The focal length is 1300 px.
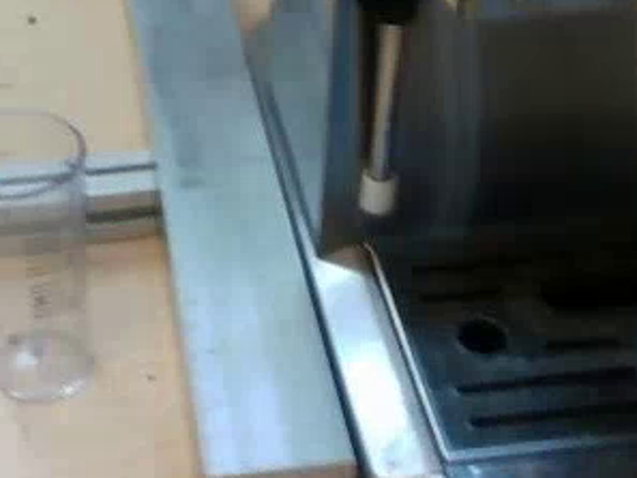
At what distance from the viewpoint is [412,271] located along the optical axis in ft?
1.645

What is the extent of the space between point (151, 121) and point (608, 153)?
20.2cm

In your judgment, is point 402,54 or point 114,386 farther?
point 114,386

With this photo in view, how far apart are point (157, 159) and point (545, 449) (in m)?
0.216

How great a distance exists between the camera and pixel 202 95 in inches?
23.60

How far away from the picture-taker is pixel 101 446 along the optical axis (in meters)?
0.501

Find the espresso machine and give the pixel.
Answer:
[479,33]

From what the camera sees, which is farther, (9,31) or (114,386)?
(9,31)

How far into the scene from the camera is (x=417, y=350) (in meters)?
0.471

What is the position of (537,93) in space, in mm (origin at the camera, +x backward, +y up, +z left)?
(-482, 53, -79)

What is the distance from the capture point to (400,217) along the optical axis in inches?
19.96

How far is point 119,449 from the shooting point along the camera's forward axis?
0.500 meters

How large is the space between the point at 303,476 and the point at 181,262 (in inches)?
4.44

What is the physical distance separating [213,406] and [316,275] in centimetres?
7.6

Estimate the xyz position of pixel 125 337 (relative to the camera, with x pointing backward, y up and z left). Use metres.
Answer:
(-0.545, -0.042, 0.082)

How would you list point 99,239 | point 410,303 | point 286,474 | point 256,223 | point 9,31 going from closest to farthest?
point 286,474 → point 410,303 → point 256,223 → point 99,239 → point 9,31

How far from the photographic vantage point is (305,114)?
523 millimetres

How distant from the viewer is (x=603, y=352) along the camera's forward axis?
475mm
